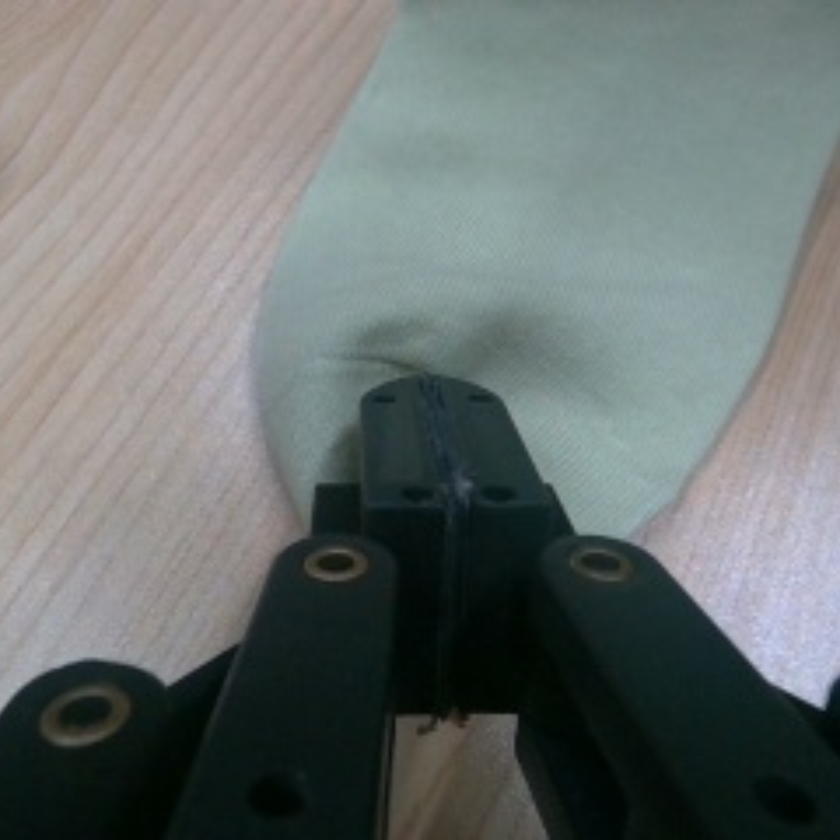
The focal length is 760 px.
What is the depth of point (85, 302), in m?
0.134
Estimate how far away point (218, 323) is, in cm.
13.0
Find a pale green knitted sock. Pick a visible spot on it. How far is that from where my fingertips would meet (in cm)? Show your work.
Where the fingertips would meet: pixel (418, 471), depth ≈ 11.4 cm
Pale green knitted sock: pixel (558, 204), depth ≈ 13.3 cm
Ahead = object depth − fingertip depth = 13.3 − 11.4 = 1.9 cm
Right of the fingertips ≈ 2.6 cm
Down from the fingertips ≈ -4.5 cm
Straight-line distance = √(ahead² + right² + down²) = √(1.9² + 2.6² + (-4.5)²) = 5.5 cm
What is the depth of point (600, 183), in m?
0.136
